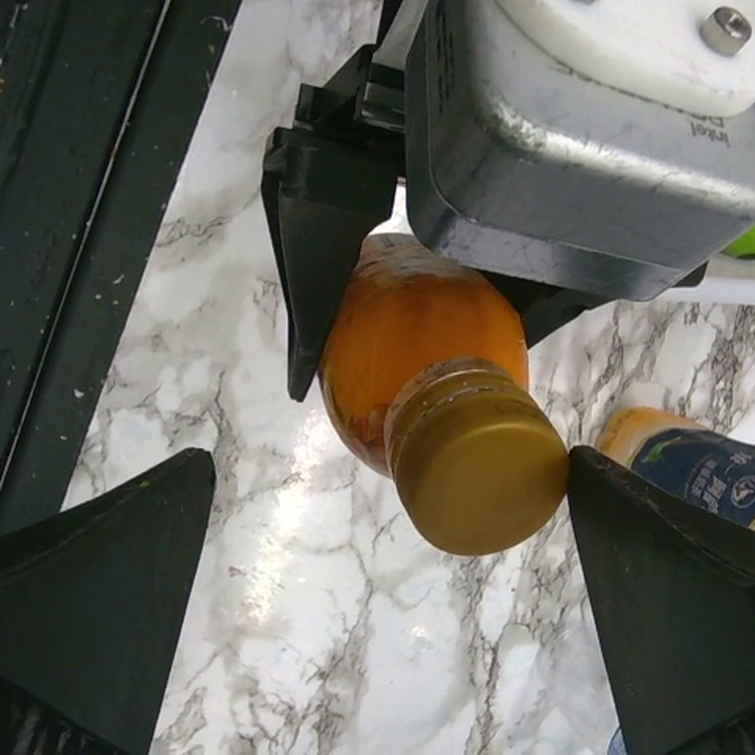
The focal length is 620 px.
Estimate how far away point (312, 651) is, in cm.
40.9
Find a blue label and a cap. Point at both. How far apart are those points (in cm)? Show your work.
Blue label: pixel (730, 478), depth ≈ 31.8 cm
Cap: pixel (478, 460), depth ≈ 13.5 cm
Difference in the image plane ≈ 15.4 cm
Depth difference = 31.8 − 13.5 = 18.3 cm
Total distance = √(difference in the image plane² + depth difference²) = √(15.4² + 18.3²) = 23.9 cm
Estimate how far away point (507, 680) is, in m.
0.448
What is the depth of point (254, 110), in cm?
35.8
